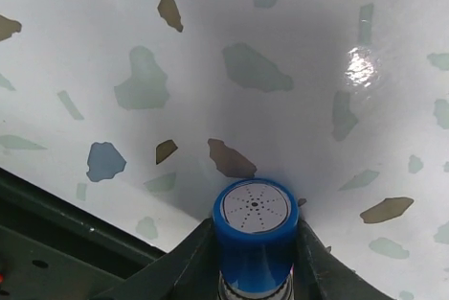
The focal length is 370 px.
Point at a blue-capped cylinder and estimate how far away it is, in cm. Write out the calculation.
Location: (255, 210)
Endpoints: (255, 178), (255, 293)
Size in the image = 293 − 178 = 115 px
Physical size ≈ 4.0 cm
Distance from the camera = focal length × physical size ÷ size in the image = 370 × 4.0 ÷ 115 = 12.9 cm
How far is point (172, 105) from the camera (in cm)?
10.9
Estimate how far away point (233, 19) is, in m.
0.090
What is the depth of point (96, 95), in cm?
10.7
